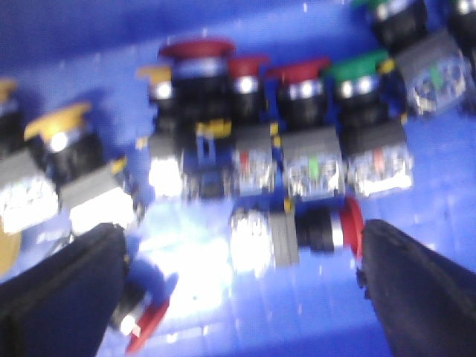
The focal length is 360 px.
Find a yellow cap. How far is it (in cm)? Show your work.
Position in the image: (65, 119)
Endpoints: (24, 138), (91, 107)
Size in the image = √((91 - 24)² + (138 - 107)²) = 74 px
Actual size ≈ 4.1 cm
Depth = focal length · actual size / size in the image = 360 · 4.1 / 74 = 19.9 cm
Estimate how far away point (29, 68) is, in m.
0.224
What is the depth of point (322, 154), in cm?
20.4
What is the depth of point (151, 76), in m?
0.199
